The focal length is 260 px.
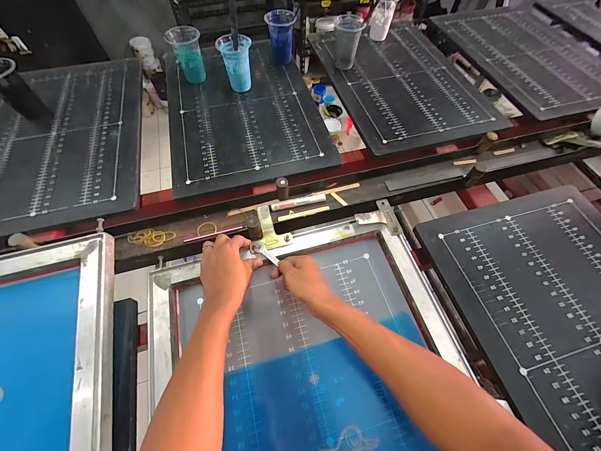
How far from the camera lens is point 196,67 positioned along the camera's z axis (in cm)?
75.1

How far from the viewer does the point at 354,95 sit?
2.505 feet

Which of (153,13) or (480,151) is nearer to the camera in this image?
(480,151)

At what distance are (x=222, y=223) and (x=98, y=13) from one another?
2.256 meters

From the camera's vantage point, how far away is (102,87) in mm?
772

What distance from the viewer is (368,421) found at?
0.386 m

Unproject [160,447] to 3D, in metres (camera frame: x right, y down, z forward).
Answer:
(-0.131, 0.207, 0.245)

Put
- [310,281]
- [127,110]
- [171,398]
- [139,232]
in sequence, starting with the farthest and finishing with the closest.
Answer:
[127,110]
[139,232]
[310,281]
[171,398]

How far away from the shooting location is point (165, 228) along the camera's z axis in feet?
1.759

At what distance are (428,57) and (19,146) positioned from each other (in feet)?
4.015

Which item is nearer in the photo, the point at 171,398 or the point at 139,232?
the point at 171,398

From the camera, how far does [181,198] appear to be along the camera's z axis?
0.582 metres

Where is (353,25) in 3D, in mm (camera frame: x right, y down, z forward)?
(153, -572, 752)

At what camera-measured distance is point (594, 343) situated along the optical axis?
1.448 ft

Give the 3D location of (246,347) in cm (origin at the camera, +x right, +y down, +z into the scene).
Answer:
(-8.8, 20.1, 43.3)

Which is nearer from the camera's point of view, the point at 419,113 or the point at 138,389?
the point at 138,389

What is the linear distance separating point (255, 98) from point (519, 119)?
82.7cm

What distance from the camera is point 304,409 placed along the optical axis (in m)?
0.392

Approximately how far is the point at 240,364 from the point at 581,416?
0.522 metres

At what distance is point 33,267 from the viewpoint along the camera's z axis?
0.408m

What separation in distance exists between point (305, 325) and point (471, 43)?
1128mm

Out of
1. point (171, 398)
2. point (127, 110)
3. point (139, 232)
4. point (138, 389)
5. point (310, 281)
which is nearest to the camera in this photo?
point (171, 398)

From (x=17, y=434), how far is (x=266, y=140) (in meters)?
0.666
